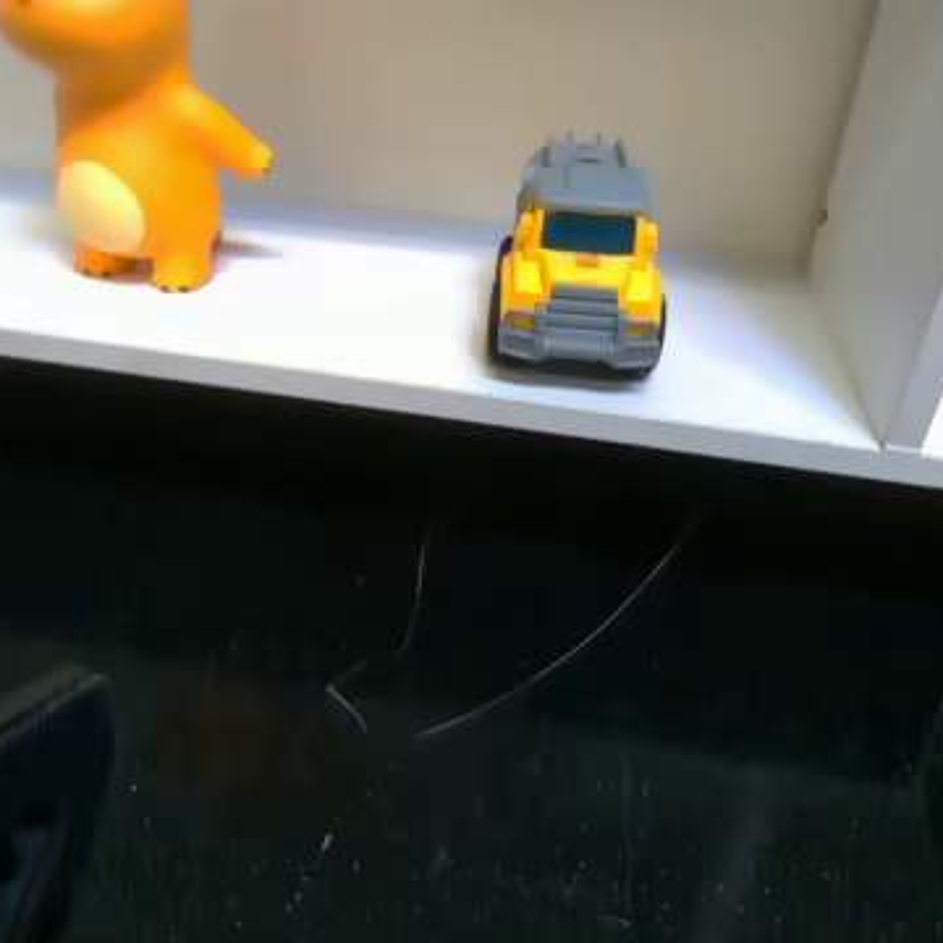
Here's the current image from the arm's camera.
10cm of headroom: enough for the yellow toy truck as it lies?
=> yes
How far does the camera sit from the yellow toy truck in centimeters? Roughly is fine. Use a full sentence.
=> The picture puts the yellow toy truck at a depth of 28cm.
